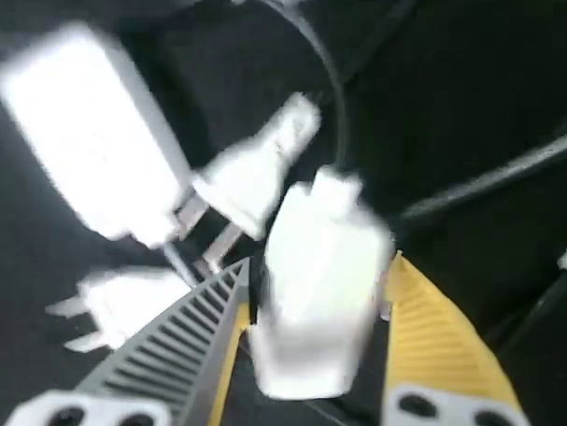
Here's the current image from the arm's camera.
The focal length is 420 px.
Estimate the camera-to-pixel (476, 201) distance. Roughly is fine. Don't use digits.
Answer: Twelve centimetres
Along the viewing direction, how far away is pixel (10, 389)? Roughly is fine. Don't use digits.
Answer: Fourteen centimetres
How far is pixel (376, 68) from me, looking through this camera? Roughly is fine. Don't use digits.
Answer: Eleven centimetres
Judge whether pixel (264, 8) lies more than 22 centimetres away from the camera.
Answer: No
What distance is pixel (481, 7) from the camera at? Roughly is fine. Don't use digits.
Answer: Eleven centimetres
